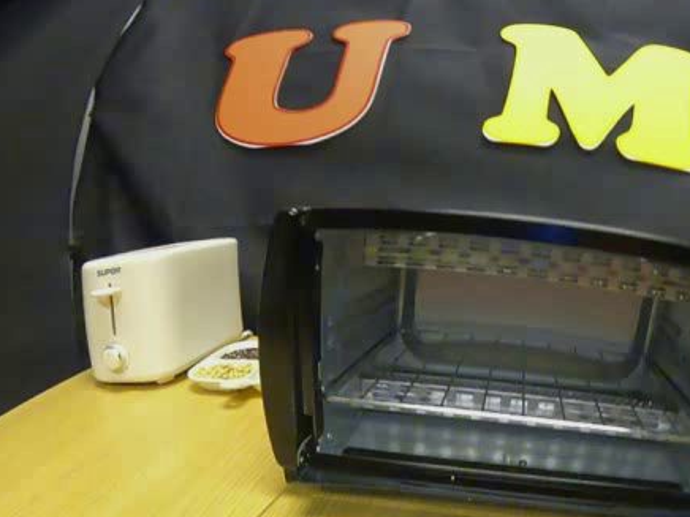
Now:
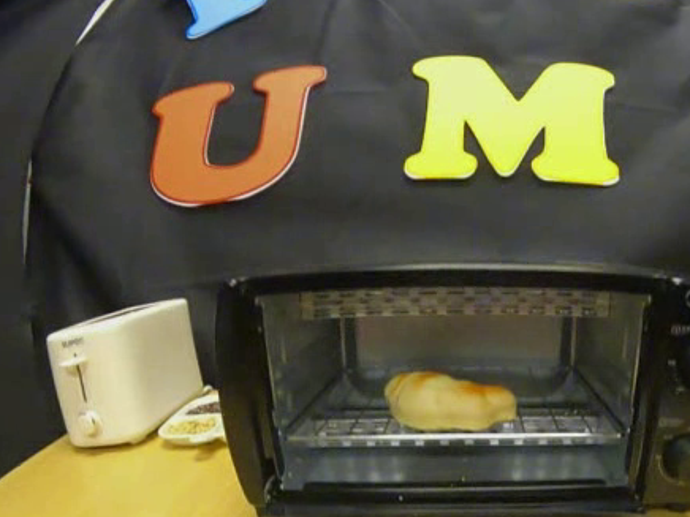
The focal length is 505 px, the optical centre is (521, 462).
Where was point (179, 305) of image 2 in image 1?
[228, 244]
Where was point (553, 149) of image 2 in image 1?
[640, 128]
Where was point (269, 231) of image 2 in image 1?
[332, 181]
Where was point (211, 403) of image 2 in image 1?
[249, 349]
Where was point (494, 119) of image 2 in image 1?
[582, 91]
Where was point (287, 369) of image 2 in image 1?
[339, 317]
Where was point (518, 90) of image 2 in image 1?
[609, 66]
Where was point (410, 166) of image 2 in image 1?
[489, 128]
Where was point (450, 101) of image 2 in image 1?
[537, 69]
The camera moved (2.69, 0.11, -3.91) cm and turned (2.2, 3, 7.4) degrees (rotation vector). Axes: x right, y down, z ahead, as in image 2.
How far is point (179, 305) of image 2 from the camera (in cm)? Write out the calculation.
Match in image 1: (228, 244)
Lens distortion: too large to triangulate
Estimated depth ≈ 51.6 cm
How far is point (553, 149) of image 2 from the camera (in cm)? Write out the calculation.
Match in image 1: (640, 128)
Lens distortion: too large to triangulate
Estimated depth ≈ 64.7 cm
